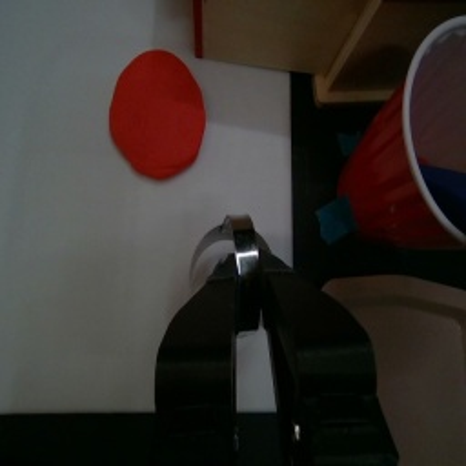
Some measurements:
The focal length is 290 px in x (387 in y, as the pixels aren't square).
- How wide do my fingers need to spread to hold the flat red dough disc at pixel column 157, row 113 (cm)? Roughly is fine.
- 8 cm
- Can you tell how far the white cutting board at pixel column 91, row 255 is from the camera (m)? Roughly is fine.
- 0.22 m
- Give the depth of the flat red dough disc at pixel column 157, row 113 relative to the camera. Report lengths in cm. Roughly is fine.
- 23 cm
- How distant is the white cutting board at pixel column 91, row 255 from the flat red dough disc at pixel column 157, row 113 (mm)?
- 98 mm
